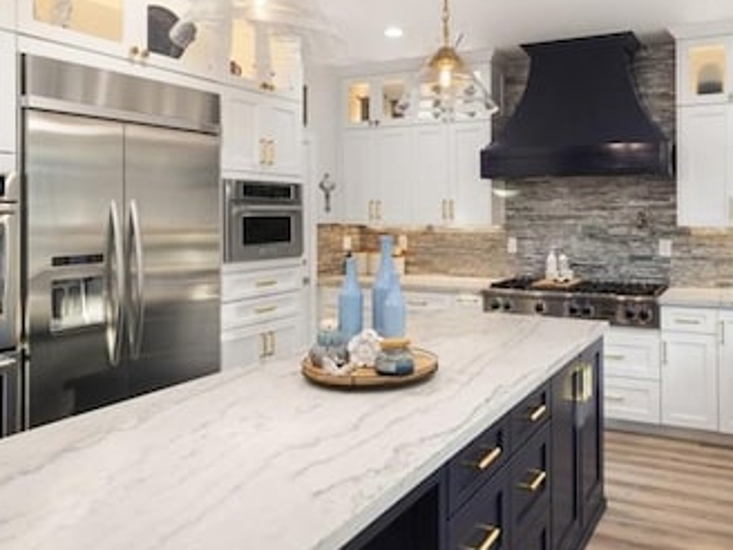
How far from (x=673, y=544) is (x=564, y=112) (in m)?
2.75

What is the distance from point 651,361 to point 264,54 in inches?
125

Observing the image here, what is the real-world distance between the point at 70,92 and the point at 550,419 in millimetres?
2379

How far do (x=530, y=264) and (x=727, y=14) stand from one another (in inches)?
88.7

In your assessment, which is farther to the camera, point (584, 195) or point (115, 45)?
point (584, 195)

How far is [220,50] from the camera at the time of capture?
1920 millimetres

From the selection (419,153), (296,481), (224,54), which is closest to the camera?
(296,481)

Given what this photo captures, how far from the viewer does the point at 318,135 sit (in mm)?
5259

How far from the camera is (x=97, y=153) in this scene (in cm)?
298

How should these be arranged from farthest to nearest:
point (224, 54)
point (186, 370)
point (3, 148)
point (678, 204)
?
point (678, 204) → point (186, 370) → point (3, 148) → point (224, 54)

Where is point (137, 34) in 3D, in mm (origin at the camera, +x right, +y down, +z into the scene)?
(-1081, -1165, 3172)

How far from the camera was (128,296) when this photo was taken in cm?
315

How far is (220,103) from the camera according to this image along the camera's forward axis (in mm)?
3594

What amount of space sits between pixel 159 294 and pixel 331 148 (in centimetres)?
250

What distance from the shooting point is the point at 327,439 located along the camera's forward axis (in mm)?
1527

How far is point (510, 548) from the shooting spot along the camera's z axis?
1.90 m

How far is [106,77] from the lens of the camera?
3.01 m

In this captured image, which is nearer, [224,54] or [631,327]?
[224,54]

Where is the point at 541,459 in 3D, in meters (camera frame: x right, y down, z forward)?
(0.60, 0.61, 2.17)

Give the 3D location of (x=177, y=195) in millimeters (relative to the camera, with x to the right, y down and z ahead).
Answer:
(-920, -411, 3351)

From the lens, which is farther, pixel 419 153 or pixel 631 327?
pixel 419 153

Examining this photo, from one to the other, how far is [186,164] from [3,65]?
35.9 inches

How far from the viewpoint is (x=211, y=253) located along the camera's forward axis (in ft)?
11.6
